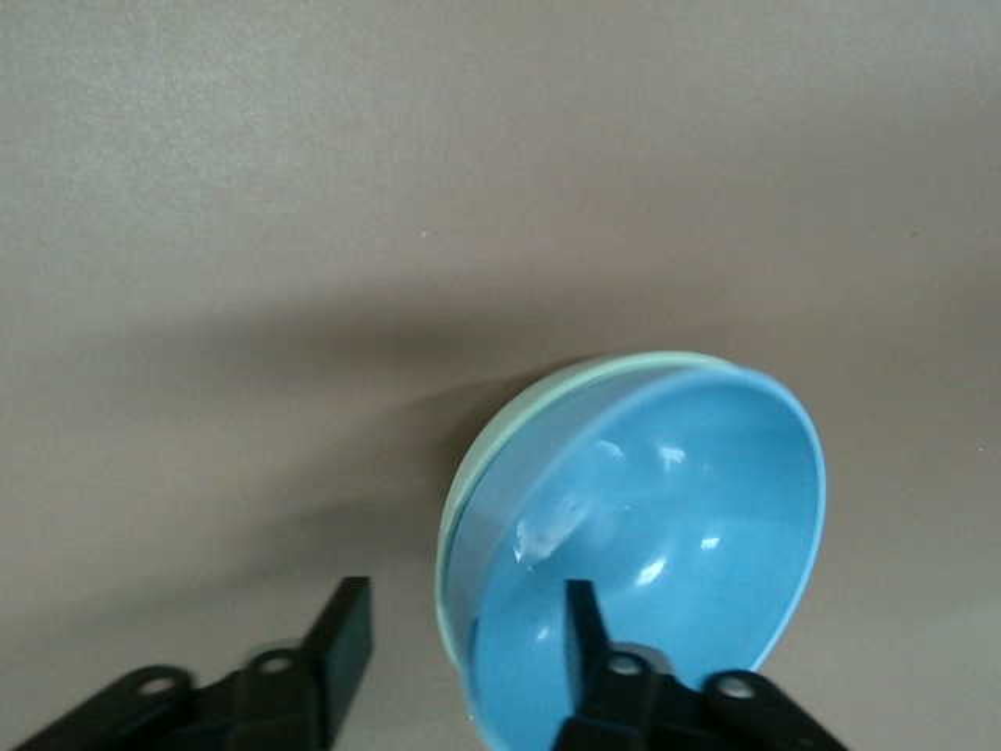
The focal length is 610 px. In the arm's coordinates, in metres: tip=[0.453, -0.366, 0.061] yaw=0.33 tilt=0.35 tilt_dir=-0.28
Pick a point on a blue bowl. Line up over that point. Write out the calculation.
Blue bowl: at (662, 484)
Going straight down, the gripper lands at: (466, 608)
Gap right in the picture: about 0.084 m
Gap up in the picture: about 0.006 m
Picture right, in the arm's axes = (cos(yaw), sin(yaw)) = (cos(0.33), sin(0.33)) = (0.946, 0.324)
Picture up, in the arm's axes = (-sin(yaw), cos(yaw)) = (-0.324, 0.946)
Move = gap right * picture right + gap up * picture up = 0.084 * (0.946, 0.324) + 0.006 * (-0.324, 0.946) = (0.078, 0.033) m
Goal = tip + move = (0.453, -0.366) + (0.078, 0.033) = (0.531, -0.333) m
Length of the move = sqrt(0.078^2 + 0.033^2) = 0.085 m
Lined up to begin with (within 0.02 m)? 0.085 >= 0.02, so no
